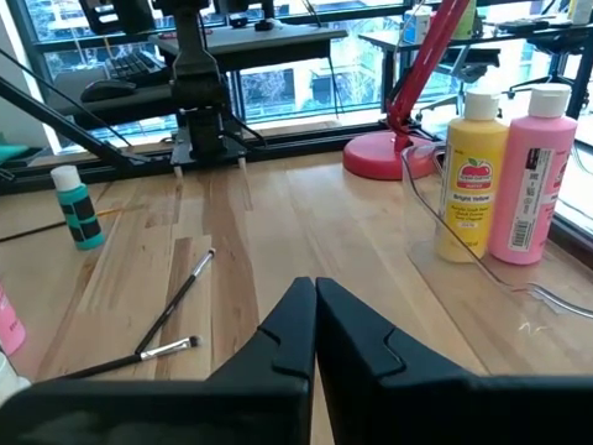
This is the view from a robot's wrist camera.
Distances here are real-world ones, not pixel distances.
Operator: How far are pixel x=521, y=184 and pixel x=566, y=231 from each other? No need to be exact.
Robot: About 109 mm, straight-line.
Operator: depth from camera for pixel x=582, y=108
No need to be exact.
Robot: Looks like 3115 mm.
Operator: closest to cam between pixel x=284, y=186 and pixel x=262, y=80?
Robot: Pixel x=284, y=186, by the look of it.
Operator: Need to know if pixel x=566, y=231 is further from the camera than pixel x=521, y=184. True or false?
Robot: True
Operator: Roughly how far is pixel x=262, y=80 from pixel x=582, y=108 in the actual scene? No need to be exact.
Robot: Best guess: 2506 mm.
